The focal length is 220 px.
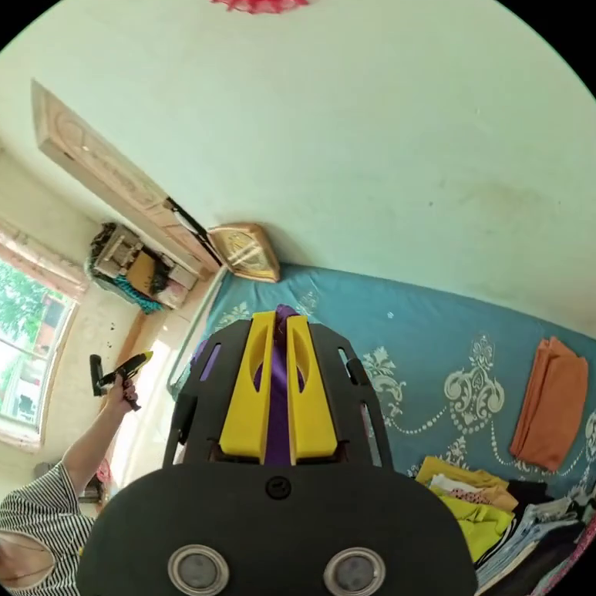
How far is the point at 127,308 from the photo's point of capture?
6.516 feet

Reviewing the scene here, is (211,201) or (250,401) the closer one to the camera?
(250,401)

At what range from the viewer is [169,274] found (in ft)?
5.818

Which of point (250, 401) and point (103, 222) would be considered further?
point (103, 222)

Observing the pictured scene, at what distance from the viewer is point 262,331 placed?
0.102 m

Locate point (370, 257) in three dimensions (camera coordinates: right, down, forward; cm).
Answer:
(24.3, -13.9, 70.7)

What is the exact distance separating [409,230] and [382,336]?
338mm

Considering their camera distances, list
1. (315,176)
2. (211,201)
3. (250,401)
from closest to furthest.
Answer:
(250,401), (315,176), (211,201)

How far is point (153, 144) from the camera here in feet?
1.748

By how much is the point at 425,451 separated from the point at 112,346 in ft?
9.388

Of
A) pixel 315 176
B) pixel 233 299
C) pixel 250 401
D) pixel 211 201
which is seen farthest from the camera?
pixel 233 299

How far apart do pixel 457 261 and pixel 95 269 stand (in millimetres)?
2245

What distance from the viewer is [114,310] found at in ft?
6.060

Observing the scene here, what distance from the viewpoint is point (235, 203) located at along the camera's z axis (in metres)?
0.729

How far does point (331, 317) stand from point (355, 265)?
0.210 meters

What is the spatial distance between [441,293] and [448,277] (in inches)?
3.07

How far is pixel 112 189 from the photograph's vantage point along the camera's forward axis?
1038 mm

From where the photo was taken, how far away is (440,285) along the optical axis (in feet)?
2.125

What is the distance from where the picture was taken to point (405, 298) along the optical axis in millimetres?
705

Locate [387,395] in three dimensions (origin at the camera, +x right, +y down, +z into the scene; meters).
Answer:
(0.277, 0.289, 0.587)

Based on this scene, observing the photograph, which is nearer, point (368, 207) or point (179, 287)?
point (368, 207)

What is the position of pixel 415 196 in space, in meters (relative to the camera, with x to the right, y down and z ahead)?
(0.268, -0.234, 0.430)

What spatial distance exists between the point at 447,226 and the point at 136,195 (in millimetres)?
1543
